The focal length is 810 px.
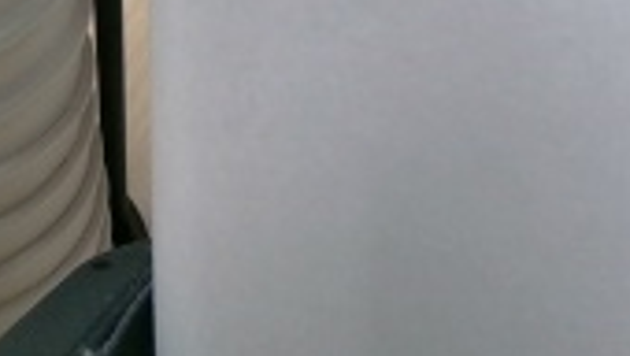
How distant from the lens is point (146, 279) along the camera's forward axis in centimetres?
8.7

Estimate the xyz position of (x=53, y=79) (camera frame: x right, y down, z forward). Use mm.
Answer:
(-50, -19, 164)

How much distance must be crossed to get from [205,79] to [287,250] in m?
0.014

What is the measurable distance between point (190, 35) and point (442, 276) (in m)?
0.027

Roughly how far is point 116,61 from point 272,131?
6.00 inches

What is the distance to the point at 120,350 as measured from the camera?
0.076 m

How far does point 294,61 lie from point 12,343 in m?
0.040

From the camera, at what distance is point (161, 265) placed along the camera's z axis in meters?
0.072

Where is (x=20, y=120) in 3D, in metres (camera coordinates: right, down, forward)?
(-0.054, -0.010, 0.158)

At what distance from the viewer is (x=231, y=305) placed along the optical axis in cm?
6.3

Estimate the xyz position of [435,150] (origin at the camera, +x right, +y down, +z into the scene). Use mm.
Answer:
(8, -2, 53)

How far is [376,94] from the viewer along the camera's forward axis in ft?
0.176

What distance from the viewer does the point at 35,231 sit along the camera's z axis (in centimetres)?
18.0

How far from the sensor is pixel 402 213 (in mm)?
54

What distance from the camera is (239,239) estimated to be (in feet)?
0.202

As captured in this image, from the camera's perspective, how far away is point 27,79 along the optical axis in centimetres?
15.6

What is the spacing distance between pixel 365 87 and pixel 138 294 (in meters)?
0.041
